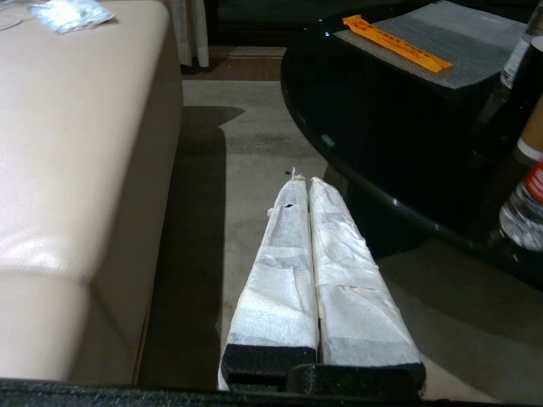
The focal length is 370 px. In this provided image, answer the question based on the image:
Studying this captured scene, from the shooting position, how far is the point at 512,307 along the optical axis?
32.85 inches

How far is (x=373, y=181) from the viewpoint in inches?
18.61

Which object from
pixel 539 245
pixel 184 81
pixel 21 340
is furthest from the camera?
pixel 184 81

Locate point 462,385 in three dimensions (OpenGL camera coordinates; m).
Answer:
(0.374, -0.358, -0.709)

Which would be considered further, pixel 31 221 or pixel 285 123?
pixel 285 123

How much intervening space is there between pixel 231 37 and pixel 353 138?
1378mm

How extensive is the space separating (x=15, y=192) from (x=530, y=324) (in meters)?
1.00

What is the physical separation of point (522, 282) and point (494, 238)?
60.4 centimetres

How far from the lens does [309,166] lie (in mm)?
1151

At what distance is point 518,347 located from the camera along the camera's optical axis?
76.8cm

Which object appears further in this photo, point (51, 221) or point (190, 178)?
point (190, 178)

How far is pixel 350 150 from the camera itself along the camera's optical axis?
0.52 meters

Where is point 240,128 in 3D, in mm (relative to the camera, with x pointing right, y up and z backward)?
(-111, 262, -1283)

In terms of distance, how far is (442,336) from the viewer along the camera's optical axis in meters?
0.78

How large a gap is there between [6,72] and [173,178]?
0.52m

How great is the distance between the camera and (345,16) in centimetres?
84.7

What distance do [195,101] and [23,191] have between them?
1022 millimetres

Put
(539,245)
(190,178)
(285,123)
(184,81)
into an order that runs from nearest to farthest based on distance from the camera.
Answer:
(539,245) < (190,178) < (285,123) < (184,81)

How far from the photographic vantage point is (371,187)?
0.47 metres

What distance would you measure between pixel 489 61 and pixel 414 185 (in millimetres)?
466

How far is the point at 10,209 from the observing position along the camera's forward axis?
419 mm

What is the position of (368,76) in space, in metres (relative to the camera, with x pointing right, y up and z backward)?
(0.181, 0.238, -0.689)

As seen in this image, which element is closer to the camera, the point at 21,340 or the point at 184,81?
the point at 21,340
